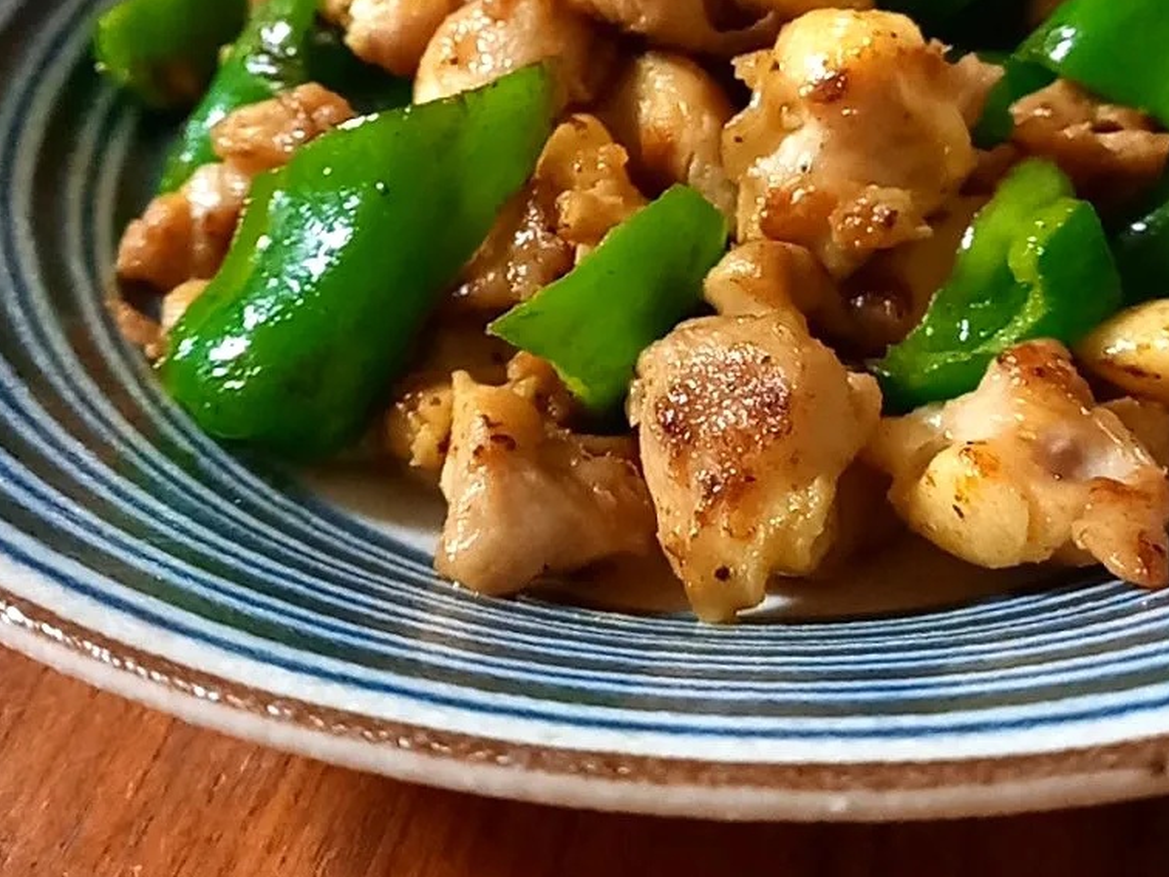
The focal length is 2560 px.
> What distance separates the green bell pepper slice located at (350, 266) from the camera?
30.6 centimetres
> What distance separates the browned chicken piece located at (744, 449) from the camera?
28.4 centimetres
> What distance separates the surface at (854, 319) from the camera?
31.2 centimetres
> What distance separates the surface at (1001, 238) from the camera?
30.6 centimetres
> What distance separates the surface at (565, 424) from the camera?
30.7 centimetres
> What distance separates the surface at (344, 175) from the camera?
31.0 centimetres
